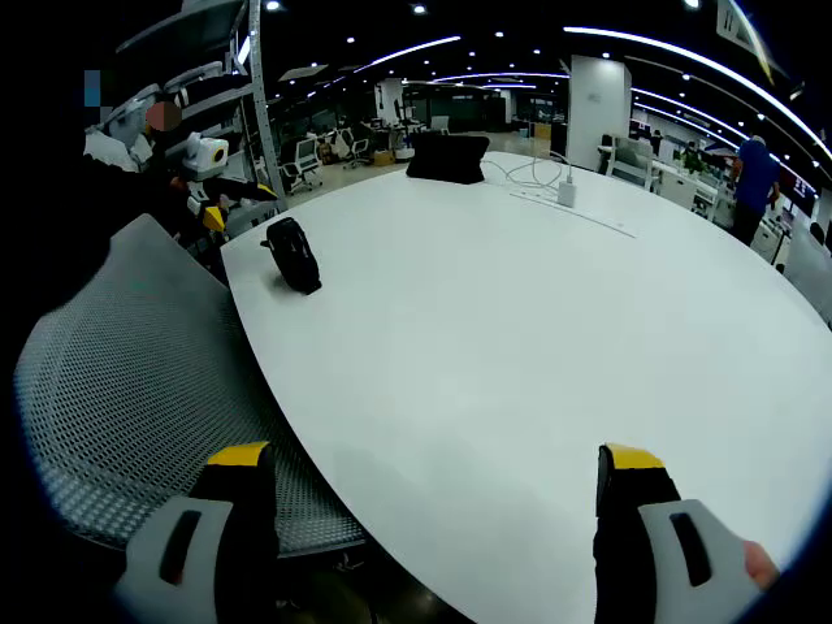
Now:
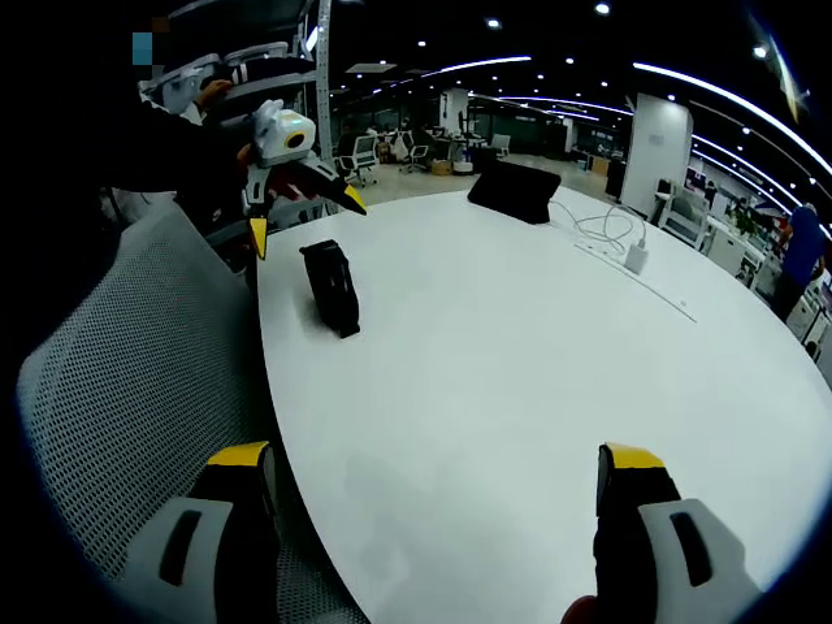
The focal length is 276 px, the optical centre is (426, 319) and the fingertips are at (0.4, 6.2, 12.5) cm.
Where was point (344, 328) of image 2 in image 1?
[308, 287]
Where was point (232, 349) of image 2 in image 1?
[218, 339]
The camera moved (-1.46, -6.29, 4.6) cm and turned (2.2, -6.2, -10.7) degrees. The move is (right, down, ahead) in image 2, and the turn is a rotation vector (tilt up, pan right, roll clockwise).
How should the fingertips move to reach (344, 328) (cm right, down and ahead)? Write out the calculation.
Match in image 1: (308, 287)
Lens distortion: too large to triangulate
Depth by eye ≈ 30.0 cm
Right of the camera ≈ -9.1 cm
Down from the camera ≈ 1.0 cm
From the fingertips = (right, down, depth) - fingertips = (-9.1, 1.0, 30.0) - (0.4, 6.2, 12.5) = (-9.5, -5.2, 17.5) cm
Between the fingers? no
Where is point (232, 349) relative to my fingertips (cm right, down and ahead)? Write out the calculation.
Match in image 1: (218, 339)
Lens distortion: too large to triangulate
Depth by eye ≈ 25.6 cm
Right of the camera ≈ -22.0 cm
Down from the camera ≈ 3.4 cm
From the fingertips = (right, down, depth) - fingertips = (-22.0, 3.4, 25.6) - (0.4, 6.2, 12.5) = (-22.4, -2.8, 13.1) cm
Between the fingers? no
